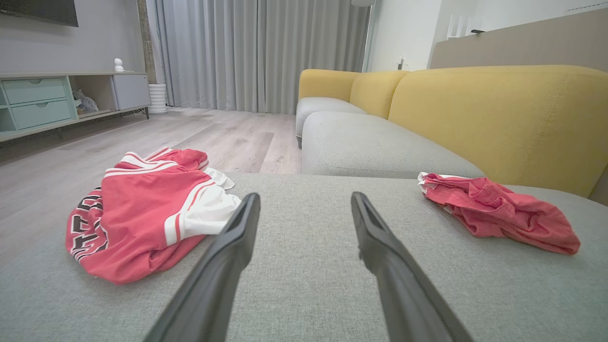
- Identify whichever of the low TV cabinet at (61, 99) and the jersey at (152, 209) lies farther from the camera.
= low TV cabinet
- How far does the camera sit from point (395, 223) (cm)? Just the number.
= 32.5
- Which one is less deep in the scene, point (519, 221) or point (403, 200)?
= point (519, 221)
